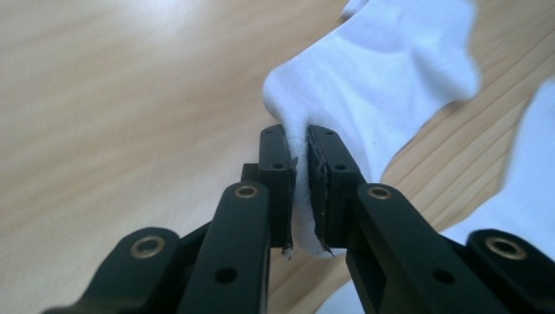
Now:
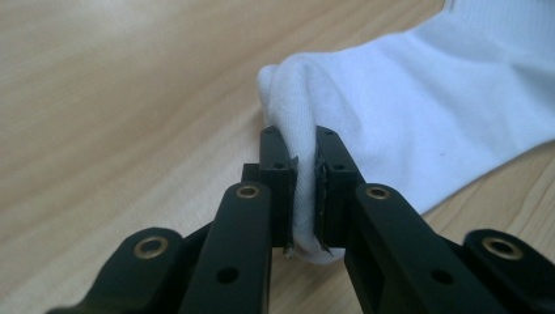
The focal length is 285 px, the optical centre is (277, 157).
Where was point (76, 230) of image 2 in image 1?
out of view
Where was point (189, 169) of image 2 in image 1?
out of view
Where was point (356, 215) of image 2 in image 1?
on the gripper
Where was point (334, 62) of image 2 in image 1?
hidden
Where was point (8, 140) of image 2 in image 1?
out of view
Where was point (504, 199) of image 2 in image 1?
out of view
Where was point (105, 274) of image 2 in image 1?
on the gripper
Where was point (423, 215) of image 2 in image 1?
out of view
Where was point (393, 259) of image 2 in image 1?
on the gripper
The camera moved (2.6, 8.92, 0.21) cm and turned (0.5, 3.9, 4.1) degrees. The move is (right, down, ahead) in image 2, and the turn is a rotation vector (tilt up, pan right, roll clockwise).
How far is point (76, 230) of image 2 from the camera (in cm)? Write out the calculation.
Same point in image 1: out of view, so can't triangulate
Depth by eye ≈ 10.9 cm
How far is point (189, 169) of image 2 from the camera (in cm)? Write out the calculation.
Same point in image 1: out of view, so can't triangulate
Depth by eye ≈ 12.3 cm
